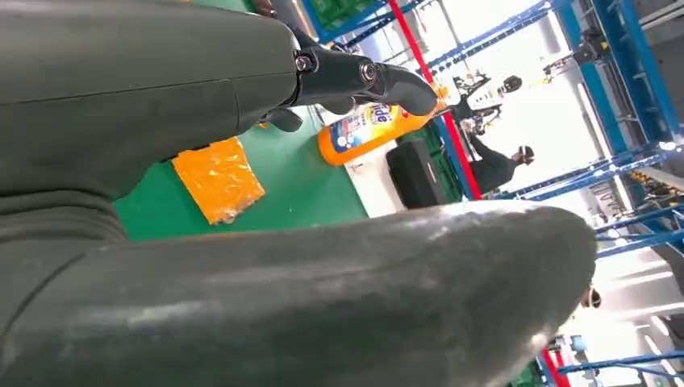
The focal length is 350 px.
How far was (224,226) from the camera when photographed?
43.3 centimetres

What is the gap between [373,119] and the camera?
67.0cm

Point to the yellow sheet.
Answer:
[218,176]
